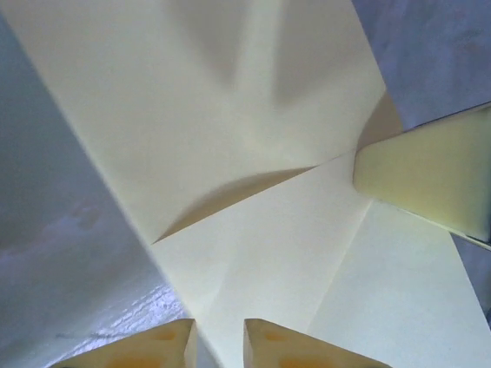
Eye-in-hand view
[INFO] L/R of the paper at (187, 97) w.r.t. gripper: left
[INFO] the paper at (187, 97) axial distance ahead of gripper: 66 millimeters
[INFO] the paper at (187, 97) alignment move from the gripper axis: left by 13 millimeters, up by 46 millimeters
